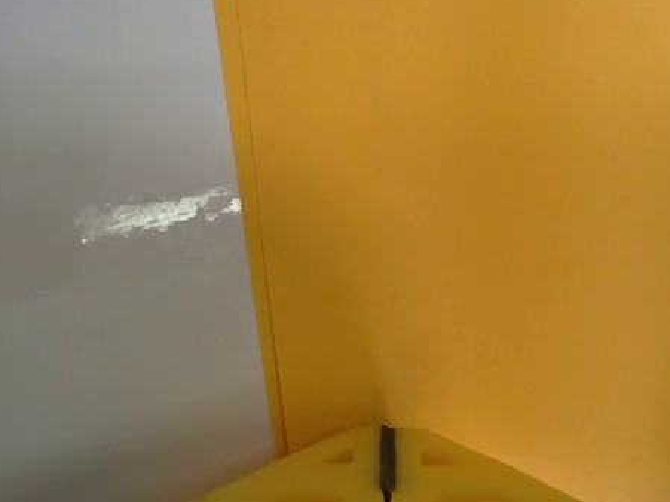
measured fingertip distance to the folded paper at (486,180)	1.9 in
